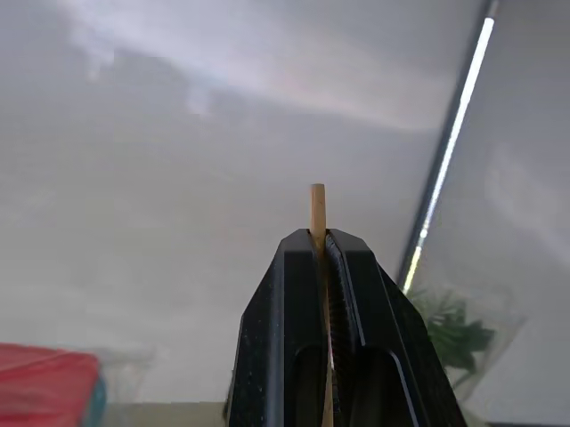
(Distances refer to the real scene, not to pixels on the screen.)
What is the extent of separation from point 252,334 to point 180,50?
0.536 m

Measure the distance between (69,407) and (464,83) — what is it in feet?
2.912

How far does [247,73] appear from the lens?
21.56 inches

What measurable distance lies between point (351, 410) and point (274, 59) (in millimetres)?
566

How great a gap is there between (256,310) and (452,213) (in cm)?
77.8

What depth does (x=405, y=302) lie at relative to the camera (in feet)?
0.225

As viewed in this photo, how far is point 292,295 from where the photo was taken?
66 mm

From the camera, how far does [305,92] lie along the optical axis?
0.589m

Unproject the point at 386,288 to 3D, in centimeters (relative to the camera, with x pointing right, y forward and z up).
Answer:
(2.0, 7.0, -1.5)

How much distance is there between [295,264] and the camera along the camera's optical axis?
0.241 feet

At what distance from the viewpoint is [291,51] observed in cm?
56.1

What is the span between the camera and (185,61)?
516 mm

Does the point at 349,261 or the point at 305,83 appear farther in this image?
the point at 305,83

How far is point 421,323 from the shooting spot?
6.6 centimetres

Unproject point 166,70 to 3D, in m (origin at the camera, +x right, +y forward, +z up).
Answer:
(-0.172, 0.511, 0.209)

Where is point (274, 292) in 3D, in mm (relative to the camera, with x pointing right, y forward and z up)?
(-2, 69, -15)

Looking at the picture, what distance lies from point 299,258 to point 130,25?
53.4 cm

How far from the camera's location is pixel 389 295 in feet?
0.225
